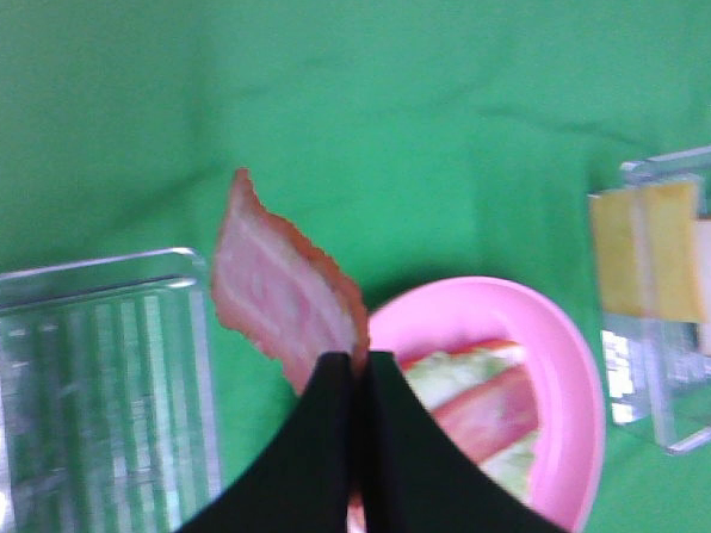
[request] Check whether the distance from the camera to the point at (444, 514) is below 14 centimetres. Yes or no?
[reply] Yes
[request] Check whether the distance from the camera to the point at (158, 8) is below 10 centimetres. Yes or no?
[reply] No
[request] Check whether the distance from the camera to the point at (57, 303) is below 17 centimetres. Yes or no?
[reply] No
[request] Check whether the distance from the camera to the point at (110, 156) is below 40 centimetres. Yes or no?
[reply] Yes
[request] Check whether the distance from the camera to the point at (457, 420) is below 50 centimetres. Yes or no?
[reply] Yes
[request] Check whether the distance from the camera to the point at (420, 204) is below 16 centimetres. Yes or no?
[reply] No
